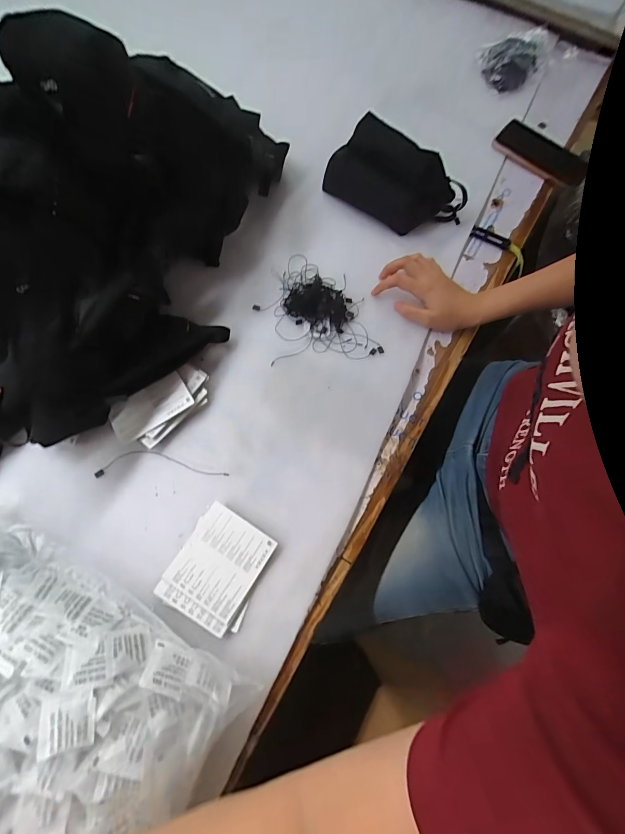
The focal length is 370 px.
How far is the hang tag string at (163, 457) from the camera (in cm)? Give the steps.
Endpoints: (93, 474), (229, 473)
True size ≈ 16.9 cm
Apparent size = √((229 − 93)² + (474 − 473)²) = 136 px
Distance from the camera = focal length × true size / apparent size = 370 × 16.9 / 136 = 46.0 cm
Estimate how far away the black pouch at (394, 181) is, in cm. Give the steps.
Endpoints: (337, 149), (459, 223)
True size ≈ 21.5 cm
Apparent size = √((459 − 337)² + (223 − 149)²) = 143 px
Distance from the camera = focal length × true size / apparent size = 370 × 21.5 / 143 = 55.6 cm
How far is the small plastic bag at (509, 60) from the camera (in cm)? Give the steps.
Endpoints: (480, 72), (549, 43)
True size ≈ 14.6 cm
Apparent size = √((549 − 480)² + (72 − 43)²) = 75 px
Distance from the camera = focal length × true size / apparent size = 370 × 14.6 / 75 = 72.0 cm
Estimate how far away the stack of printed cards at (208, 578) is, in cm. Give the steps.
Endpoints: (248, 522), (185, 617)
True size ≈ 13.0 cm
Apparent size = √((248 − 185)² + (617 − 522)²) = 114 px
Distance from the camera = focal length × true size / apparent size = 370 × 13.0 / 114 = 42.2 cm
